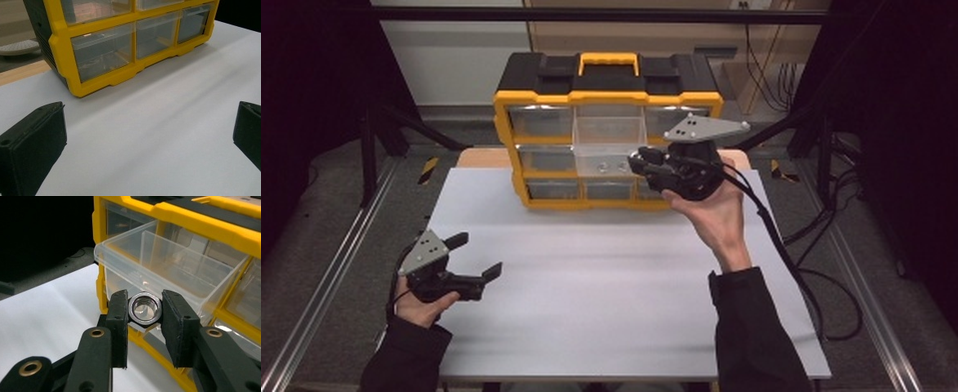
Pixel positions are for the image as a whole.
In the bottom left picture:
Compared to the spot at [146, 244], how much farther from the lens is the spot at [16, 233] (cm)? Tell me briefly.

It's 96.8cm deeper.

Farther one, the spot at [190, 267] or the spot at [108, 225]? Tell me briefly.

The spot at [108, 225] is farther.

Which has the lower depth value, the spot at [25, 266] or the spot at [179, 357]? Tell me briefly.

Looks like the spot at [179, 357].

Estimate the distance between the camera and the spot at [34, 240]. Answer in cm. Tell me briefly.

I'd estimate 132.2cm.

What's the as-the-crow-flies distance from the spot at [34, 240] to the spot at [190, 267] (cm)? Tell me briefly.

Estimated: 141.9cm.

